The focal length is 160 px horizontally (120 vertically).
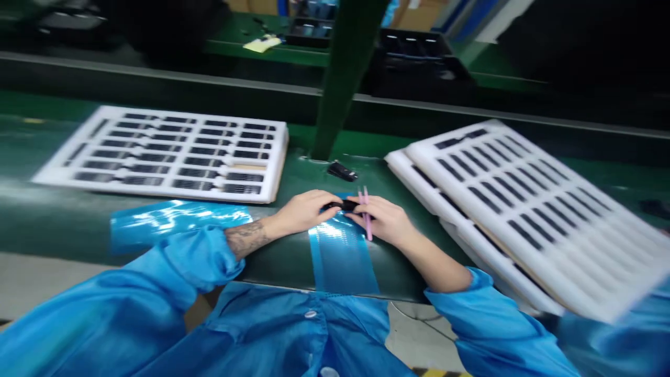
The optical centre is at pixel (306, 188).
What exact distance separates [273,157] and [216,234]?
213 millimetres

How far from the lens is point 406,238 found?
0.892 ft

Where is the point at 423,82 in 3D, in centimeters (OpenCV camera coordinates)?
(35.7, -43.1, 50.4)

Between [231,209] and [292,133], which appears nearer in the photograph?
[231,209]

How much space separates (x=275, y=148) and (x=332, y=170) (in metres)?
0.144

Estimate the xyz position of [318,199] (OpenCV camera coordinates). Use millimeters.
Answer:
(21, 24, 294)

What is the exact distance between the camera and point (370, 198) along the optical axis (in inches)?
12.24

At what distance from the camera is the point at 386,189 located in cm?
41.0

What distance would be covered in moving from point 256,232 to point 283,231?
44 millimetres

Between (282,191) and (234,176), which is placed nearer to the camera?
(234,176)

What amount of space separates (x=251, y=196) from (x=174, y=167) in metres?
0.174

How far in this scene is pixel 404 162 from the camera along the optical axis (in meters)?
0.356

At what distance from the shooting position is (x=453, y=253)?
1.162 ft

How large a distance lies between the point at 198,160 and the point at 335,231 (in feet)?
1.111

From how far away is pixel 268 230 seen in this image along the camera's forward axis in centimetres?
27.8

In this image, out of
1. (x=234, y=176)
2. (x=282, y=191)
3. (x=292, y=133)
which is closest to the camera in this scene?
(x=234, y=176)

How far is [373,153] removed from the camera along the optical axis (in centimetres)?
43.7

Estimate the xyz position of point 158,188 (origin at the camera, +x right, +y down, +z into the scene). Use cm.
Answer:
(-26.7, -0.2, 29.6)

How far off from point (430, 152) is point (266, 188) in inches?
13.43

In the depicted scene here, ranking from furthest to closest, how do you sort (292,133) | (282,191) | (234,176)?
(292,133) → (282,191) → (234,176)

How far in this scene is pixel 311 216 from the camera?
0.284 metres

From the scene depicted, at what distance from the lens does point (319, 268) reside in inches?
11.96
